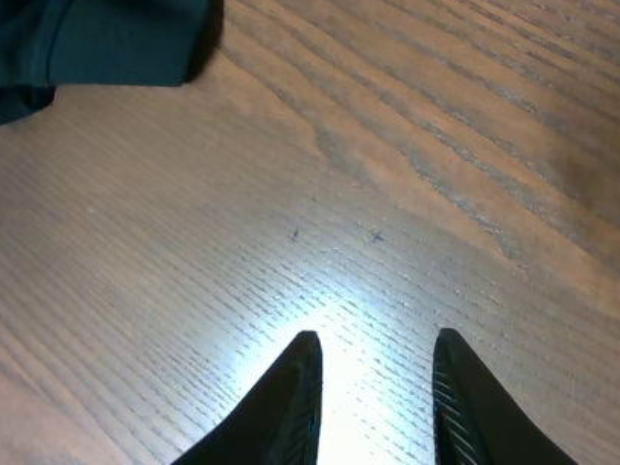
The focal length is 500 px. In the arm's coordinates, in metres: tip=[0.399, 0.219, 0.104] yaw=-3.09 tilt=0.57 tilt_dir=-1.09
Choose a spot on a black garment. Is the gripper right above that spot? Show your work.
Black garment: at (44, 2)
Where the gripper would land: (448, 298)
Error right in the image ≈ -0.206 m
Error up in the image ≈ 0.144 m
Image right, in the arm's axes = (cos(yaw), sin(yaw)) = (cos(-3.09), sin(-3.09)) = (-0.999, -0.052)
Image up, in the arm's axes = (-sin(yaw), cos(yaw)) = (0.052, -0.999)
Move = error right · image right + error up · image up = -0.206 · (-0.999, -0.052) + 0.144 · (0.052, -0.999) = (0.213, -0.133) m
Goal = tip + move = (0.399, 0.219) + (0.213, -0.133) = (0.612, 0.086) m
Distance to move = √(0.213² + (-0.133)²) = 0.251 m
Lined up (within 0.02 m)? 0.251 ≥ 0.02, so no
